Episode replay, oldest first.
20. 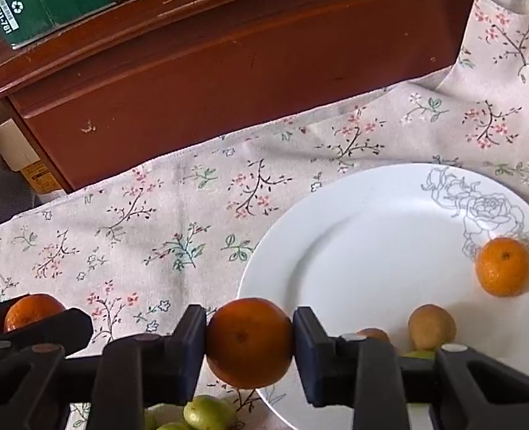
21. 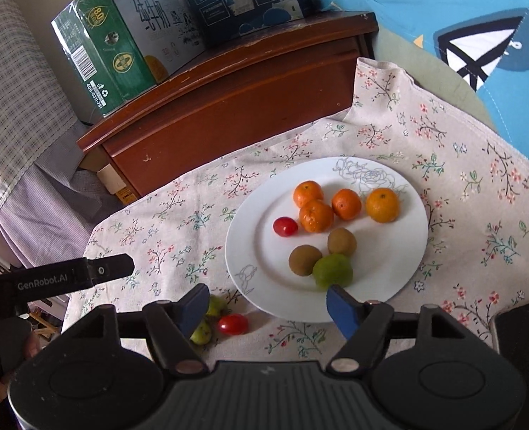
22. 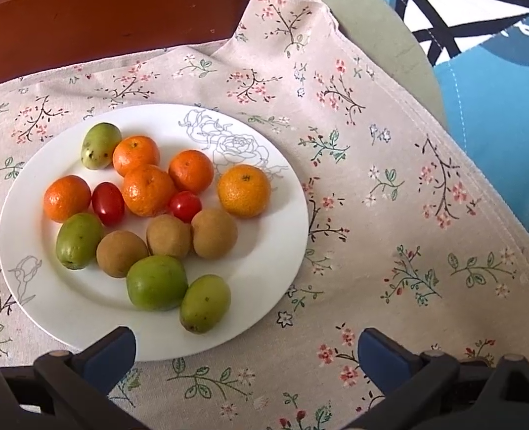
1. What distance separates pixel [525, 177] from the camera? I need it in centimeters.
15.6 centimeters, roughly.
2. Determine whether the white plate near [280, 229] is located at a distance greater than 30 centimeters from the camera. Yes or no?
No.
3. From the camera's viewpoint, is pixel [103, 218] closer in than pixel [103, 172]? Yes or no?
Yes.
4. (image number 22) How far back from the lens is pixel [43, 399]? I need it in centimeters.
Pixel [43, 399] sits about 7.1 centimeters away.
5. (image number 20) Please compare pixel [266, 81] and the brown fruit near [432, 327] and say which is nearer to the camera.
I'd say the brown fruit near [432, 327].
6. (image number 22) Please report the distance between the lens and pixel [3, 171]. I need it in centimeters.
Maybe 24.1 centimeters.
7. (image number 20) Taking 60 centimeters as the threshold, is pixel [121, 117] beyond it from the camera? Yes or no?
No.
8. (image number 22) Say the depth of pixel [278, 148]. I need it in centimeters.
28.8 centimeters from the camera.
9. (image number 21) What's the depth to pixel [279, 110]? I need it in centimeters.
37.5 centimeters.
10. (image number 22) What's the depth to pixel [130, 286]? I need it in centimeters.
It's about 17.7 centimeters away.
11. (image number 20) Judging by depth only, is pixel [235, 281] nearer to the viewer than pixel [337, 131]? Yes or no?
Yes.
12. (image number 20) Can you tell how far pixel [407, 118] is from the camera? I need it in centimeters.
It's 37.2 centimeters away.
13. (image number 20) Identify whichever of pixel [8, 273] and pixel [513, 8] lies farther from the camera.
Farther: pixel [8, 273]
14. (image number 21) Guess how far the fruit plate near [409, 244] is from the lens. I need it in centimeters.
About 20.6 centimeters from the camera.
